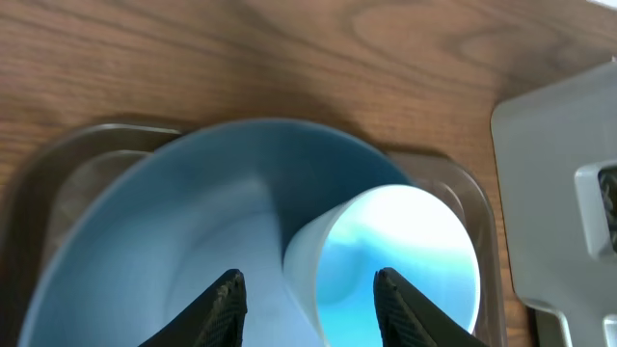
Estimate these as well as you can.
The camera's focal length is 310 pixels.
<question>On which side should I place a label so it sits over the blue plate @ [200, 215], left or right?</question>
<answer>Left</answer>
<question>Which border of the image, right or left, is nearer to the blue plate @ [200, 215]?</question>
<answer>Left</answer>
